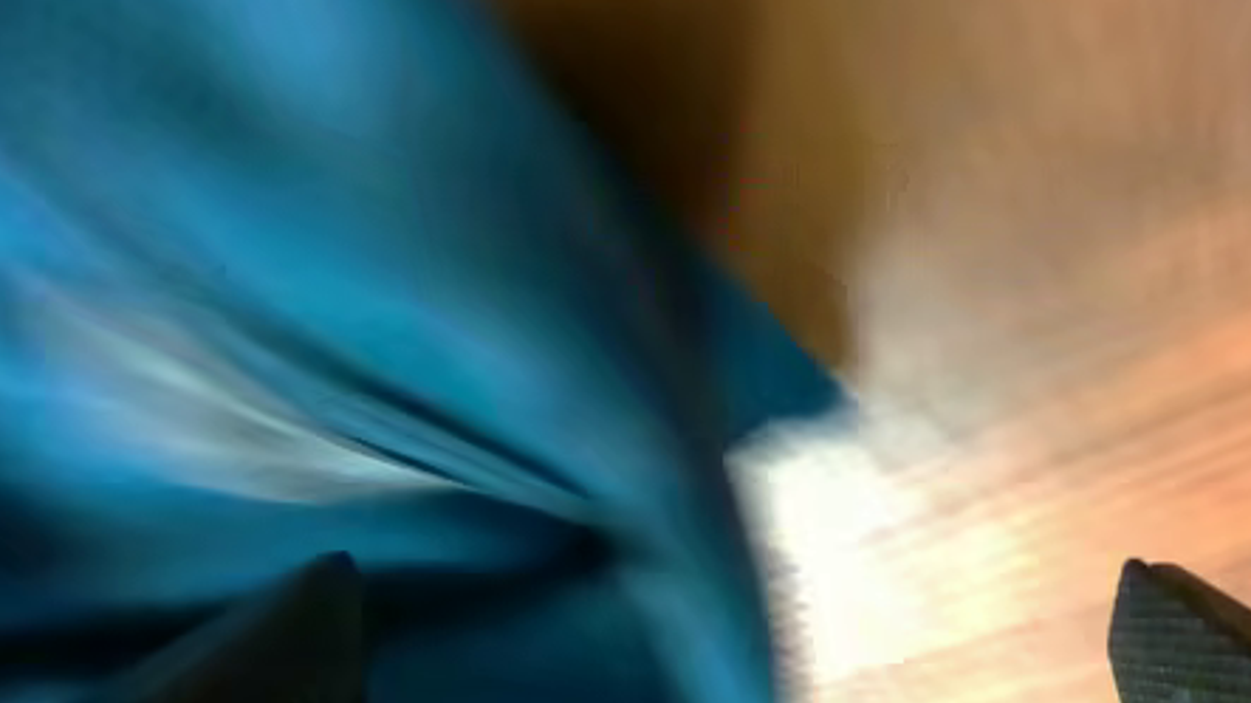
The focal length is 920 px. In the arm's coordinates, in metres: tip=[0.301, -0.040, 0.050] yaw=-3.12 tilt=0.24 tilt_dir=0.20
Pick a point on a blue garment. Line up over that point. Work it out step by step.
Blue garment: pixel (244, 207)
Spot straight below the gripper: (849, 312)
Gap right in the image ≈ -0.100 m
Gap up in the image ≈ 0.014 m
Image right, in the arm's axes = (cos(yaw), sin(yaw)) = (cos(-3.12), sin(-3.12)) = (-1.000, -0.022)
Image up, in the arm's axes = (-sin(yaw), cos(yaw)) = (0.022, -1.000)
Move = gap right × image right + gap up × image up = -0.100 × (-1.000, -0.022) + 0.014 × (0.022, -1.000) = (0.100, -0.012) m
Target = tip + move = (0.301, -0.040) + (0.100, -0.012) = (0.401, -0.052) m
Length of the move = √(0.100² + (-0.012)²) = 0.101 m
Lined up before moving (within 0.02 m)? 0.101 ≥ 0.02, so no
